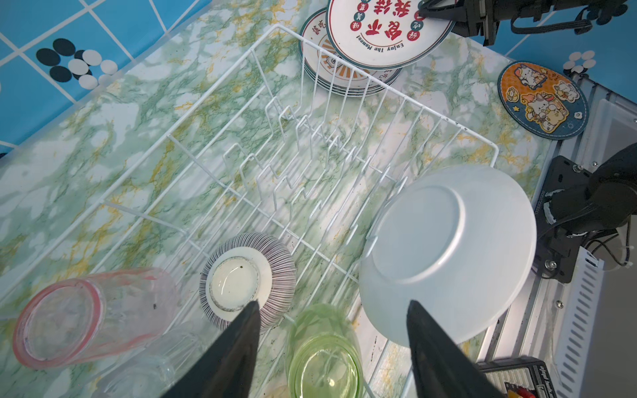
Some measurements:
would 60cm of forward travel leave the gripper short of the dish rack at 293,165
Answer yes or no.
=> No.
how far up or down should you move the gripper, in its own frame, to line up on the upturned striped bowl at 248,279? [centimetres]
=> 9.8 down
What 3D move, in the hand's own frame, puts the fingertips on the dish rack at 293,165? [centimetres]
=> 6.1 left; 5.0 down; 28.1 forward
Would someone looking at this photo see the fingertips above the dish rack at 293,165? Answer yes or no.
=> No.
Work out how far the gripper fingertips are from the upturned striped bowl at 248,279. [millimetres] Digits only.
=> 167
